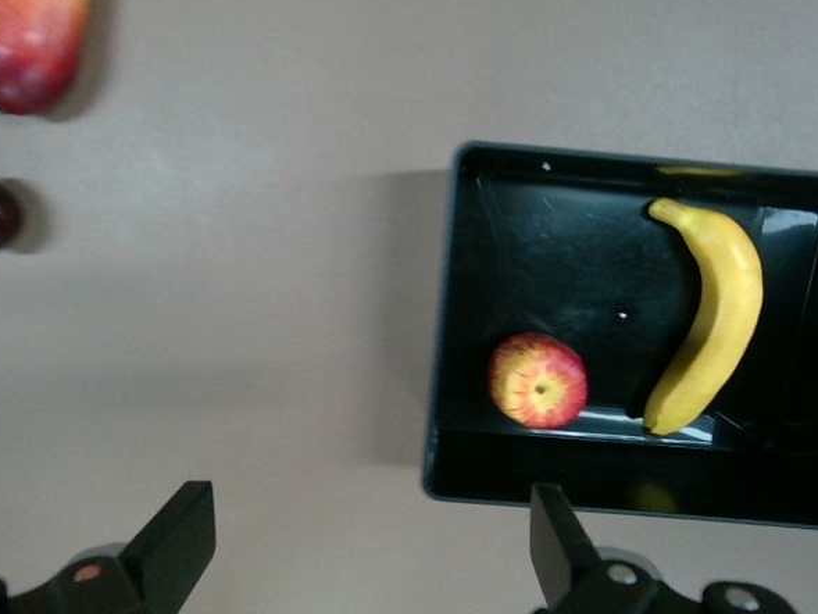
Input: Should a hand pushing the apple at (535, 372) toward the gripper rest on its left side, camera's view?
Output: no
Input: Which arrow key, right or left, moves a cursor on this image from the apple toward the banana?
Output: right
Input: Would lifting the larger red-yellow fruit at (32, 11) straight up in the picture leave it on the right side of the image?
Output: no
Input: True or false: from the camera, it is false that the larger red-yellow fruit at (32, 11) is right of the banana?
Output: true
